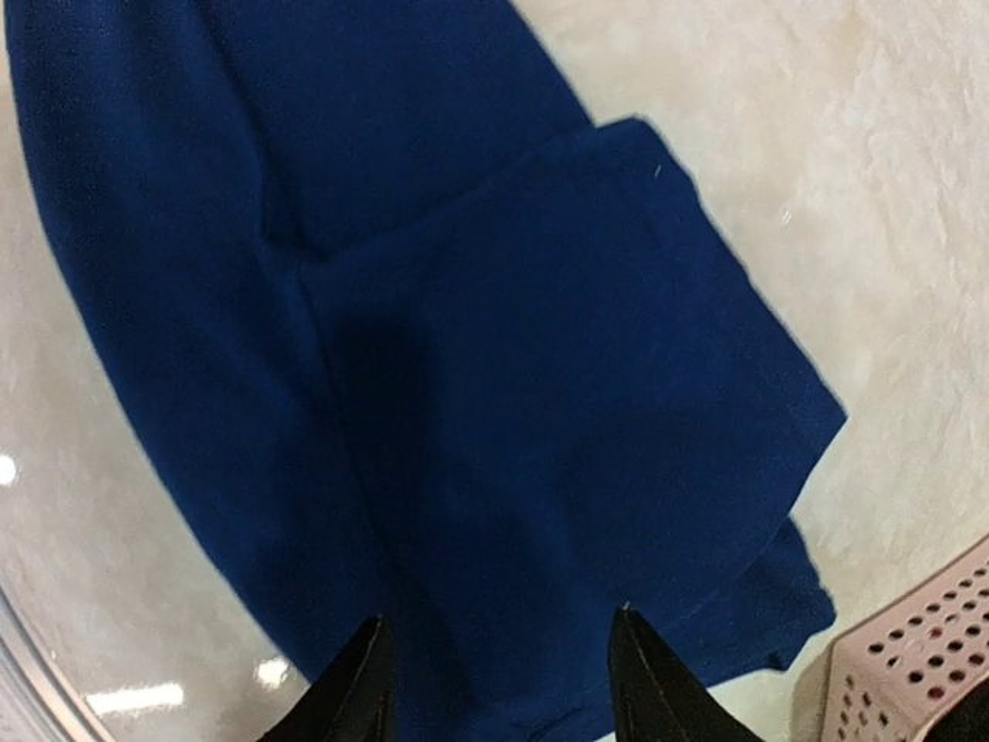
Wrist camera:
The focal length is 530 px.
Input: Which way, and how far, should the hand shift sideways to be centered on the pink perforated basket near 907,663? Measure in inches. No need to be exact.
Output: right 8 inches
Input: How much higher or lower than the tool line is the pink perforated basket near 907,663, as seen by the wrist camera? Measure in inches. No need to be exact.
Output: down 4 inches
